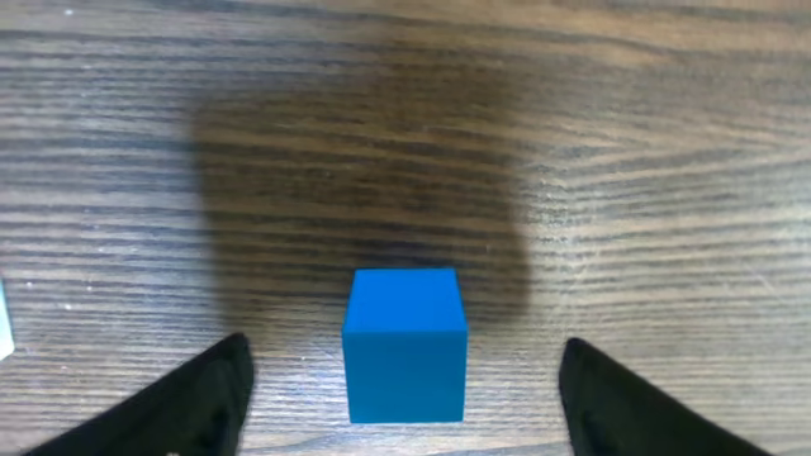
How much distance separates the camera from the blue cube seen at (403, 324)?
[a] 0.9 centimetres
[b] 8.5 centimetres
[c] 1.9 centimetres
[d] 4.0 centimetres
b

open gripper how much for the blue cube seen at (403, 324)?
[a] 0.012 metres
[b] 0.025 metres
b

